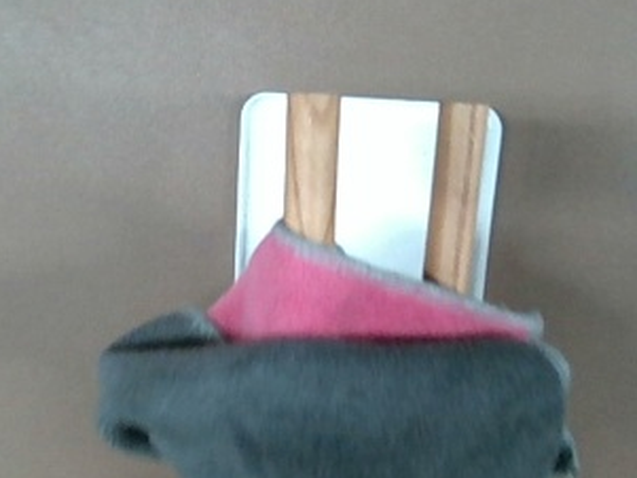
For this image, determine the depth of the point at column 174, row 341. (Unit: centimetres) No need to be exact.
26 centimetres
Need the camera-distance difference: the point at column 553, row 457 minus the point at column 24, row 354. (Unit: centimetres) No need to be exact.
-14 centimetres
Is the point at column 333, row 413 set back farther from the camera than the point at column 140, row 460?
No
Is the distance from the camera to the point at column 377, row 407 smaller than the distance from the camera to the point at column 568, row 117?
Yes
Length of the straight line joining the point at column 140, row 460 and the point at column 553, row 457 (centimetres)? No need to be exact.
22 centimetres
